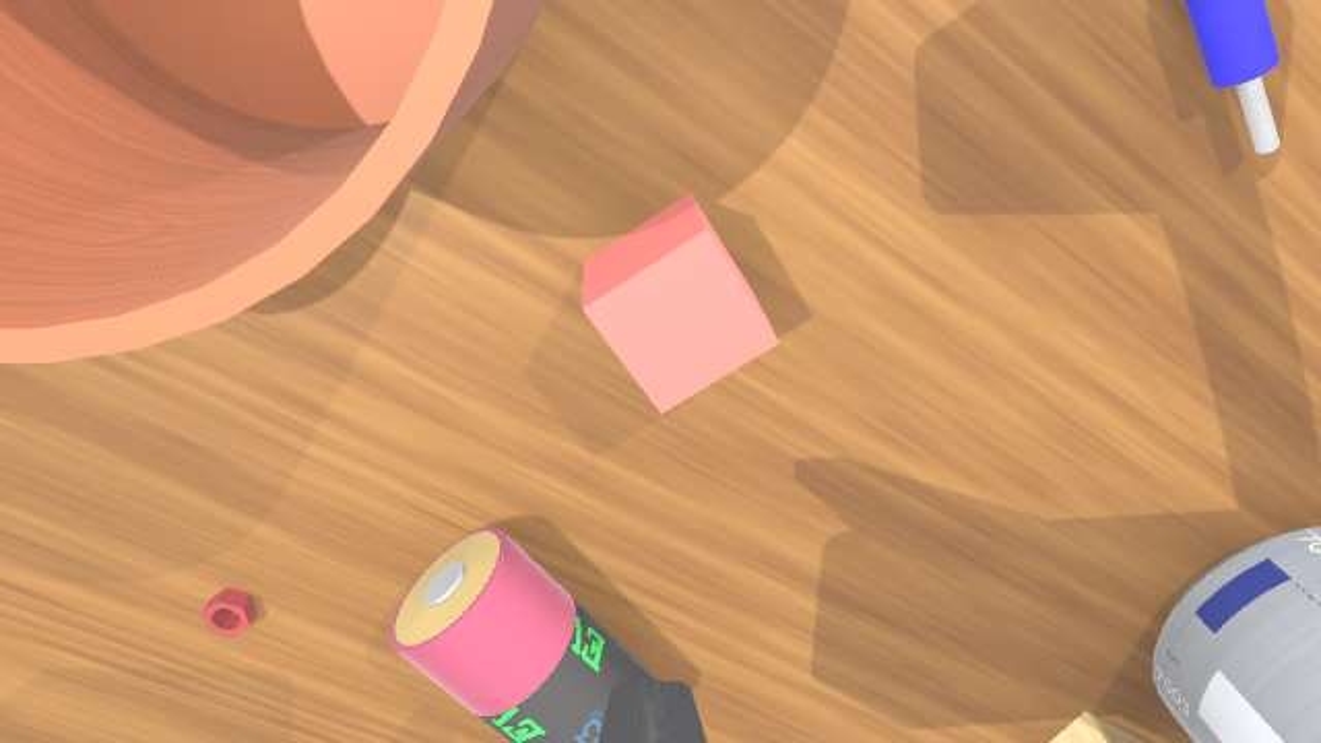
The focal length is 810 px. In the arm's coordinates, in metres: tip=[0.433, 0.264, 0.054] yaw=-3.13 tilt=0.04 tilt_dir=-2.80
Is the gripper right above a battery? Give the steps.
Battery: pixel (512, 642)
Spot straight below the gripper: (624, 385)
Gap right in the image ≈ -0.027 m
Gap up in the image ≈ -0.044 m
Image right, in the arm's axes = (cos(yaw), sin(yaw)) = (cos(-3.13), sin(-3.13)) = (-1.000, -0.012)
Image up, in the arm's axes = (-sin(yaw), cos(yaw)) = (0.012, -1.000)
Move = gap right × image right + gap up × image up = -0.027 × (-1.000, -0.012) + (-0.044) × (0.012, -1.000) = (0.026, 0.044) m
New position = tip + move = (0.433, 0.264) + (0.026, 0.044) = (0.459, 0.308) m
Distance to move = √(0.026² + 0.044²) = 0.051 m
Lined up (within 0.02 m)? 0.051 ≥ 0.02, so no
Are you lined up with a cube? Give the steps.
Cube: pixel (673, 304)
Spot straight below the gripper: (624, 385)
Gap right in the image ≈ 0.009 m
Gap up in the image ≈ 0.029 m
Image right, in the arm's axes = (cos(yaw), sin(yaw)) = (cos(-3.13), sin(-3.13)) = (-1.000, -0.012)
Image up, in the arm's axes = (-sin(yaw), cos(yaw)) = (0.012, -1.000)
Move = gap right × image right + gap up × image up = 0.009 × (-1.000, -0.012) + 0.029 × (0.012, -1.000) = (-0.009, -0.029) m
New position = tip + move = (0.433, 0.264) + (-0.009, -0.029) = (0.424, 0.235) m
Distance to move = √((-0.009)² + (-0.029)²) = 0.030 m
Lined up (within 0.02 m)? 0.030 ≥ 0.02, so no
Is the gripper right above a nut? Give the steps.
Nut: pixel (230, 620)
Spot straight below the gripper: (624, 385)
Gap right in the image ≈ -0.098 m
Gap up in the image ≈ -0.057 m
Image right, in the arm's axes = (cos(yaw), sin(yaw)) = (cos(-3.13), sin(-3.13)) = (-1.000, -0.012)
Image up, in the arm's axes = (-sin(yaw), cos(yaw)) = (0.012, -1.000)
Move = gap right × image right + gap up × image up = -0.098 × (-1.000, -0.012) + (-0.057) × (0.012, -1.000) = (0.097, 0.058) m
New position = tip + move = (0.433, 0.264) + (0.097, 0.058) = (0.530, 0.322) m
Distance to move = √(0.097² + 0.058²) = 0.113 m
Lined up (within 0.02 m)? 0.113 ≥ 0.02, so no
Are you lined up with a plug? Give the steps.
Plug: pixel (1239, 58)
Spot straight below the gripper: (624, 385)
Gap right in the image ≈ 0.115 m
Gap up in the image ≈ 0.065 m
Image right, in the arm's axes = (cos(yaw), sin(yaw)) = (cos(-3.13), sin(-3.13)) = (-1.000, -0.012)
Image up, in the arm's axes = (-sin(yaw), cos(yaw)) = (0.012, -1.000)
Move = gap right × image right + gap up × image up = 0.115 × (-1.000, -0.012) + 0.065 × (0.012, -1.000) = (-0.114, -0.066) m
New position = tip + move = (0.433, 0.264) + (-0.114, -0.066) = (0.319, 0.198) m
Distance to move = √((-0.114)² + (-0.066)²) = 0.132 m
Lined up (within 0.02 m)? 0.132 ≥ 0.02, so no
